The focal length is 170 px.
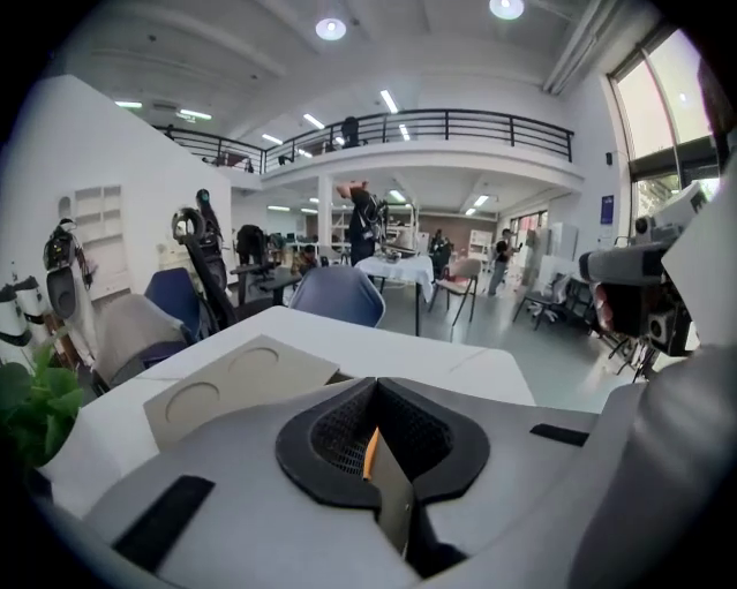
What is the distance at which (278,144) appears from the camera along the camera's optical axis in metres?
3.604

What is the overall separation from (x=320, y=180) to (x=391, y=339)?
13.451 feet

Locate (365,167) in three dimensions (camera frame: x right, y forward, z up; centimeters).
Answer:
(-7.4, 291.9, 244.6)

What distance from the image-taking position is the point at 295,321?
1.566ft

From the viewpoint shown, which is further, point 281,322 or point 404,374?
point 281,322

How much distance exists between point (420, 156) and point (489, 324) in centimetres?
298.5

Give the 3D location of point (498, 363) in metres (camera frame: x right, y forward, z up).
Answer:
(0.279, 0.308, -0.150)

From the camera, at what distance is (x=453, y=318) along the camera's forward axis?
7.303ft

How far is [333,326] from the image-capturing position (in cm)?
45.6

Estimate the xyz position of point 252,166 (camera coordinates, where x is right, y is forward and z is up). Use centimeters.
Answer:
(-328.3, 370.8, 359.0)

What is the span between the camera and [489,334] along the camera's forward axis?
183.4cm

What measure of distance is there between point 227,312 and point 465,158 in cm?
372.2

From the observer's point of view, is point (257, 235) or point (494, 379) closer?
point (494, 379)

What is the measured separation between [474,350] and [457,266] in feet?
7.023

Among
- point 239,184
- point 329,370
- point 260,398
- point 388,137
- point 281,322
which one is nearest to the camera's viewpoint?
point 260,398

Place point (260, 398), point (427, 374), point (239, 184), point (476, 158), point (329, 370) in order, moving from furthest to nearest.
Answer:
point (239, 184)
point (476, 158)
point (427, 374)
point (329, 370)
point (260, 398)

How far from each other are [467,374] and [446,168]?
140.16 inches

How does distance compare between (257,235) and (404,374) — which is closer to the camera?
(404,374)

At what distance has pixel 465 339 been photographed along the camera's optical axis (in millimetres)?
1764

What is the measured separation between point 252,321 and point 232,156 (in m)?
5.654

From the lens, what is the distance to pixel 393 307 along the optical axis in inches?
103.32

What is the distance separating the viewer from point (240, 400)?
0.175m

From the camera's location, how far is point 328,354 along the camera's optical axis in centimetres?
35.5
